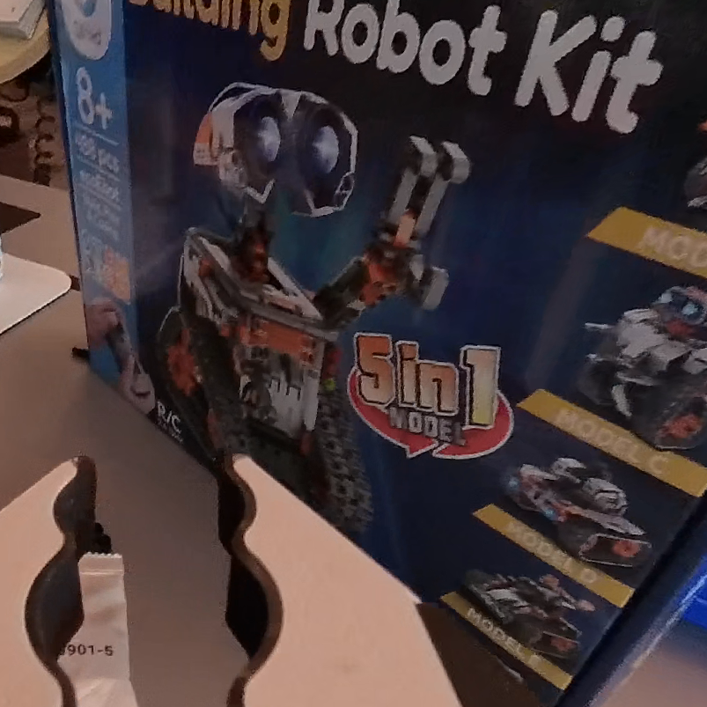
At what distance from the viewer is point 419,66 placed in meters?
0.217

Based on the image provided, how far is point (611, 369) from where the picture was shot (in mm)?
201

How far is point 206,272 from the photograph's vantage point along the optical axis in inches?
12.03

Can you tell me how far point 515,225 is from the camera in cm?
20.9

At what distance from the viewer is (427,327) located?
0.235 meters

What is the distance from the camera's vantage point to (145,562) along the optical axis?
0.293 m

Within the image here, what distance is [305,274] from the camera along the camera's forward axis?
265 mm

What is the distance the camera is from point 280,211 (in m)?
0.266
